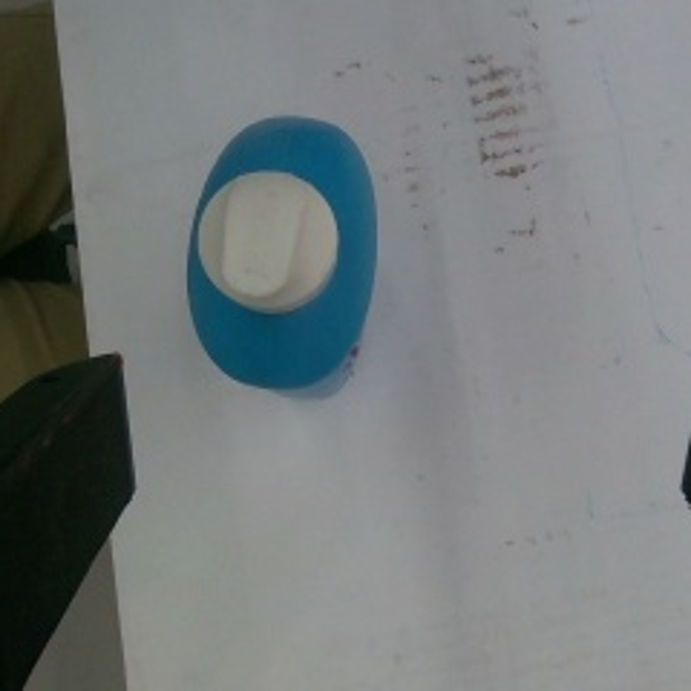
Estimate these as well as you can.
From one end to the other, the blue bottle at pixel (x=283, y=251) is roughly 79 millimetres.
